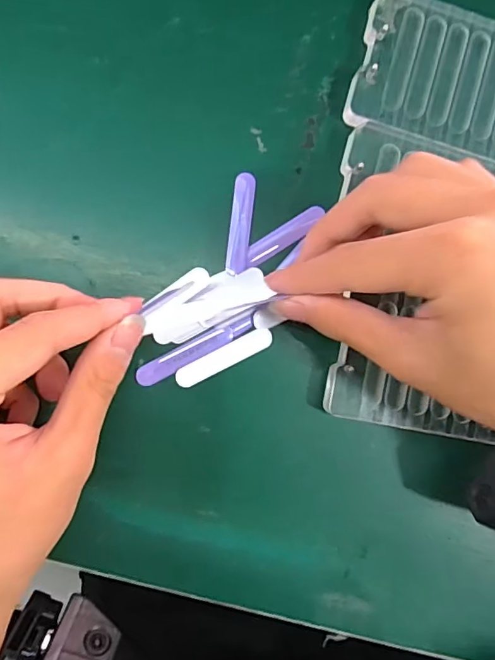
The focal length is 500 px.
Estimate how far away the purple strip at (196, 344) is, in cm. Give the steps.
Edges: (136, 382), (253, 317)
True size ≈ 6.5 cm
Apparent size = √((253 − 136)² + (382 − 317)²) = 134 px
Depth = focal length × true size / apparent size = 500 × 6.5 / 134 = 24.3 cm
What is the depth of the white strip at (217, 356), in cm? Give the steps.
Edges: (176, 383), (271, 333)
True size ≈ 5.3 cm
Apparent size = √((271 − 176)² + (383 − 333)²) = 107 px
Depth = focal length × true size / apparent size = 500 × 5.3 / 107 = 24.8 cm
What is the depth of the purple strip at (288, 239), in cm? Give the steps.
Edges: (247, 260), (324, 211)
True size ≈ 4.5 cm
Apparent size = √((324 − 247)² + (260 − 211)²) = 91 px
Depth = focal length × true size / apparent size = 500 × 4.5 / 91 = 24.7 cm
